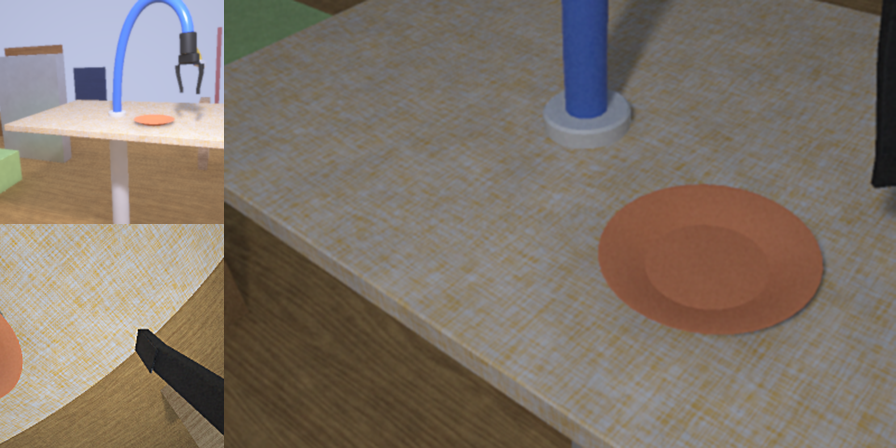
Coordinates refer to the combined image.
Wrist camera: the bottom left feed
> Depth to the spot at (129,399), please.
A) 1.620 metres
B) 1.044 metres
A) 1.620 metres
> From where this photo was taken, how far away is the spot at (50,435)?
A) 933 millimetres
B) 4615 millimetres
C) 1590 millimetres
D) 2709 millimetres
C) 1590 millimetres
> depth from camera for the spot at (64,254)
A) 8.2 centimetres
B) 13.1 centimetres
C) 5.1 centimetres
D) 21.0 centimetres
D) 21.0 centimetres
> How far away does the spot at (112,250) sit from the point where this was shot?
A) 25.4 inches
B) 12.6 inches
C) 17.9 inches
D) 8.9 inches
D) 8.9 inches
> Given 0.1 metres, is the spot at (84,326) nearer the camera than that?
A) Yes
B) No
B) No
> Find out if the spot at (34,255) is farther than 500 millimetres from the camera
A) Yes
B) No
B) No
